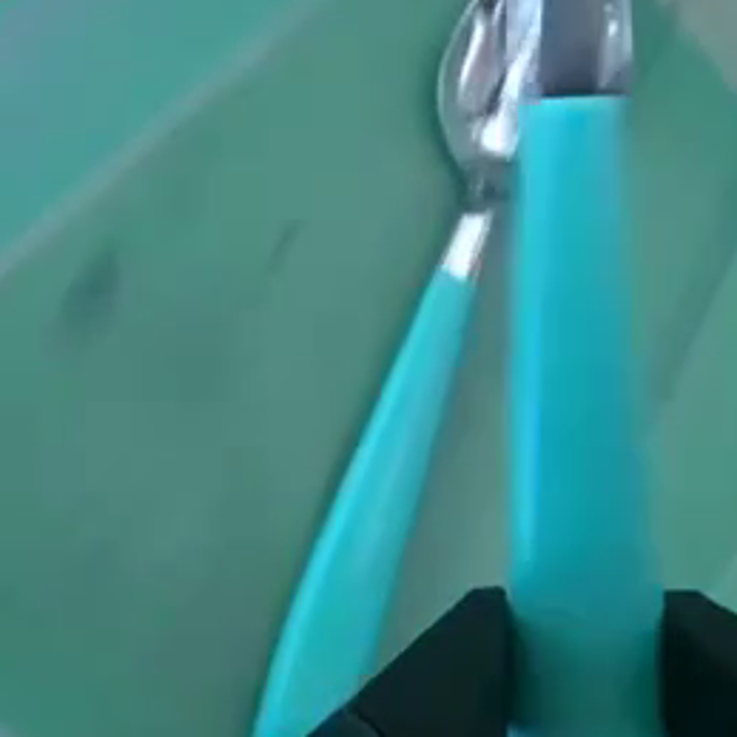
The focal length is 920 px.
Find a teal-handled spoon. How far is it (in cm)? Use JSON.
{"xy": [567, 348], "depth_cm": 10.7}
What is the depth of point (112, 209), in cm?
19.1
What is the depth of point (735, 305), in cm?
24.4
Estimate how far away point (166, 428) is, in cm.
19.2
